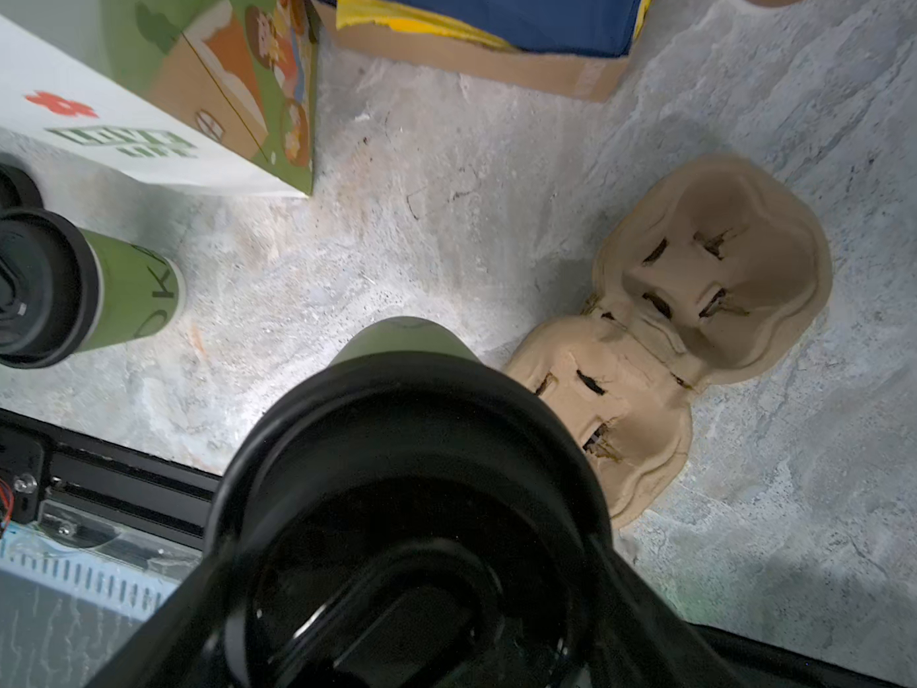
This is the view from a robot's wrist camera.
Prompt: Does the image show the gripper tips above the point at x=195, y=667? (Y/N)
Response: Y.

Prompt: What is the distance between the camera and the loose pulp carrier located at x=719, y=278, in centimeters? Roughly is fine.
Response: 28 cm.

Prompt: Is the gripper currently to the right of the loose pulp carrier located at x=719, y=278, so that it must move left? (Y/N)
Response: N.

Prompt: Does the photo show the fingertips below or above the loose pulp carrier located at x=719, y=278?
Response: Below.

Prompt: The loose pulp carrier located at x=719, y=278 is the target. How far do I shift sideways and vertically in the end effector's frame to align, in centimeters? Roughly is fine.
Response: Right: 20 cm / down: 2 cm.

